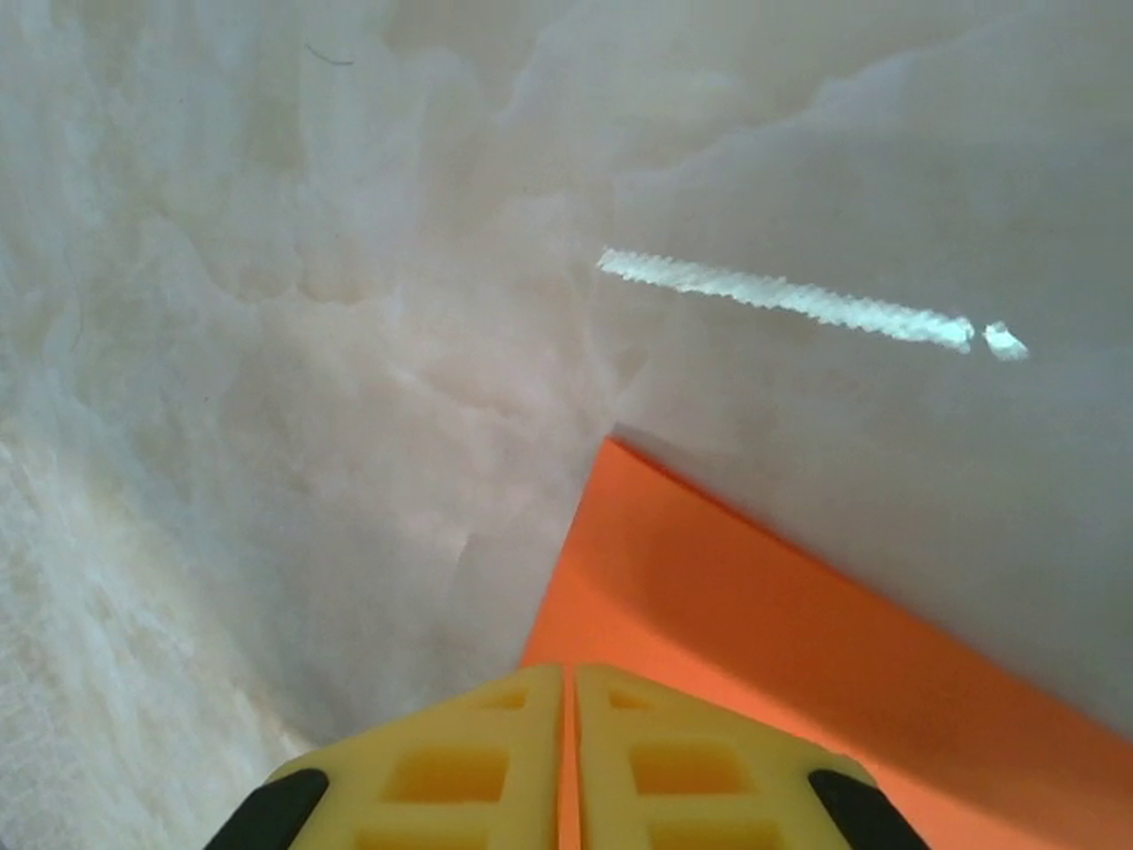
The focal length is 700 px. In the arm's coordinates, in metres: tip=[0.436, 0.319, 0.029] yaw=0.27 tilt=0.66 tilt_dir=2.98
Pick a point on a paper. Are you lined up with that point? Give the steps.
Paper: pixel (797, 691)
Where the gripper would land if lowered straight down: (637, 642)
Offset right in the picture ≈ 0.024 m
Offset up in the picture ≈ 0.001 m
Picture right, in the arm's axes = (cos(yaw), sin(yaw)) = (cos(0.27), sin(0.27)) = (0.964, 0.267)
Picture up, in the arm's axes = (-sin(yaw), cos(yaw)) = (-0.267, 0.964)
Move = offset right * picture right + offset up * picture up = 0.024 * (0.964, 0.267) + 0.001 * (-0.267, 0.964) = (0.023, 0.007) m
Target = tip + move = (0.436, 0.319) + (0.023, 0.007) = (0.459, 0.326) m
Length of the move = sqrt(0.023^2 + 0.007^2) = 0.024 m
Lined up (within 0.02 m)? 0.024 >= 0.02, so no
